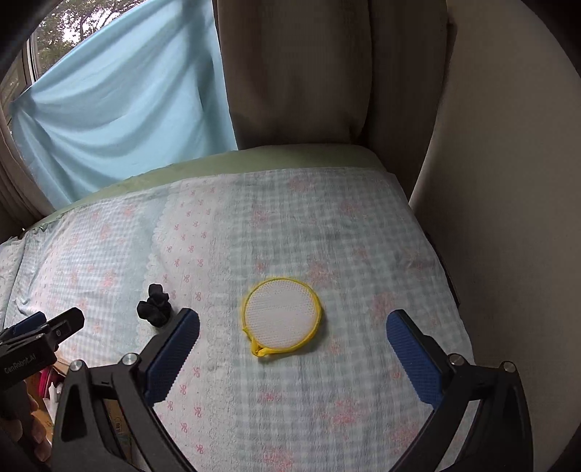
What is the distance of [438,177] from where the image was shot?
502 mm

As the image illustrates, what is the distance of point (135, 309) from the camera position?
325mm

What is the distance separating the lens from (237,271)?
1.179ft

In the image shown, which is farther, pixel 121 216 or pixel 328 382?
pixel 121 216

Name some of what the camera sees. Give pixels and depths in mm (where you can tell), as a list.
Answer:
- sock (154, 305): 294 mm
- wall (508, 182)
- light blue curtain (120, 109)

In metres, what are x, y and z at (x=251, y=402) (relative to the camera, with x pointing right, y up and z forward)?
(-0.052, -0.205, 0.244)

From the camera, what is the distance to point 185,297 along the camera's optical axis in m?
0.336

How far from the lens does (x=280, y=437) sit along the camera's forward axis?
21.2 cm

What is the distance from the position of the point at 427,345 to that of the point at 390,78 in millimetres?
602

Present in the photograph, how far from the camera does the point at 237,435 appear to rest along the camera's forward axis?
0.215 meters

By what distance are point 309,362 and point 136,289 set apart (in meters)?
0.337

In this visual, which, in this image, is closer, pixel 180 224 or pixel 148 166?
pixel 180 224

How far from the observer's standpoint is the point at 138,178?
567 millimetres

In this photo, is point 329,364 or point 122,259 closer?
point 329,364

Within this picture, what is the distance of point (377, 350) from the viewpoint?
270 millimetres

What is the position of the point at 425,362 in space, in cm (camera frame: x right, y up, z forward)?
(5.4, -4.6, 6.9)

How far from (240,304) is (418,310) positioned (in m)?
0.276

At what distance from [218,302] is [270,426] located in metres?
0.203
